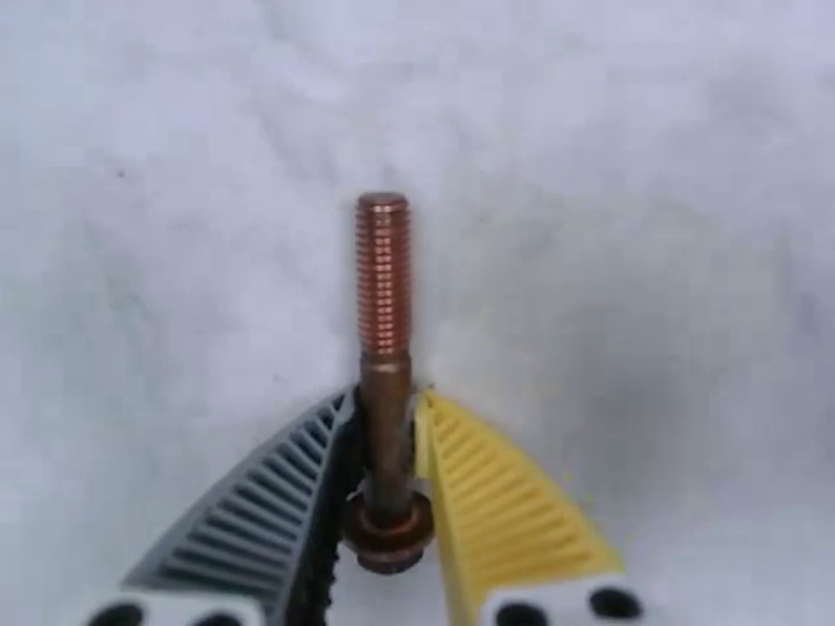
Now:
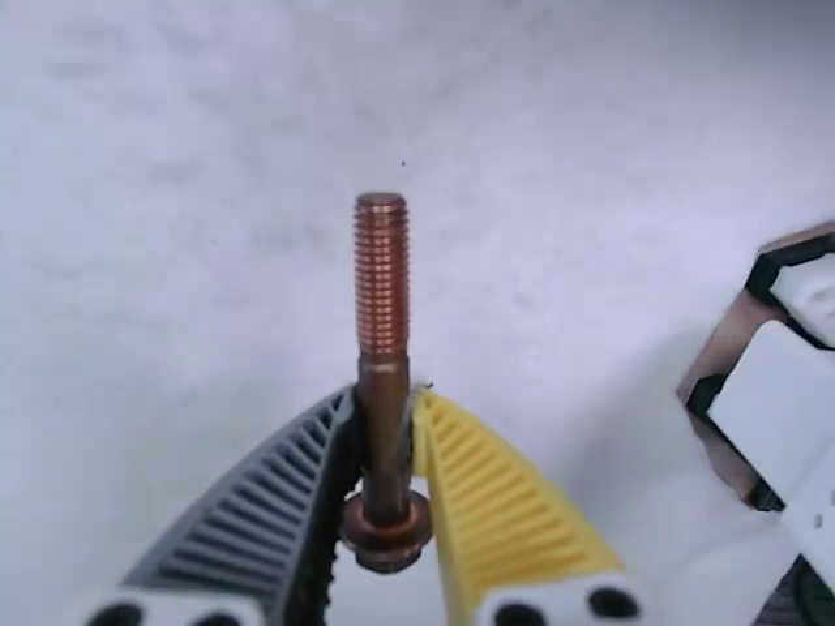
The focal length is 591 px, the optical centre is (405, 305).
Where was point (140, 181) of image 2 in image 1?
hidden
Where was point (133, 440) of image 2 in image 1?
out of view
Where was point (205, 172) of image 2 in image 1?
hidden
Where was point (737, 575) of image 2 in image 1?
out of view
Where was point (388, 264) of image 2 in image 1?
moved
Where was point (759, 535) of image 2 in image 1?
out of view
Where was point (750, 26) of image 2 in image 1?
out of view
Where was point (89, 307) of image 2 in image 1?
out of view
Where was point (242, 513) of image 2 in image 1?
on the gripper
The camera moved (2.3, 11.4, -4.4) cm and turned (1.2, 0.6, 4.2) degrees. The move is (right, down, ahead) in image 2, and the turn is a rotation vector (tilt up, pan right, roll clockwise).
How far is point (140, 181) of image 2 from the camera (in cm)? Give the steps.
Same point in image 1: hidden, so can't triangulate
Estimated depth: about 17.8 cm
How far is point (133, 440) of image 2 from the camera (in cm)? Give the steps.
Same point in image 1: out of view, so can't triangulate
Estimated depth: about 21.8 cm
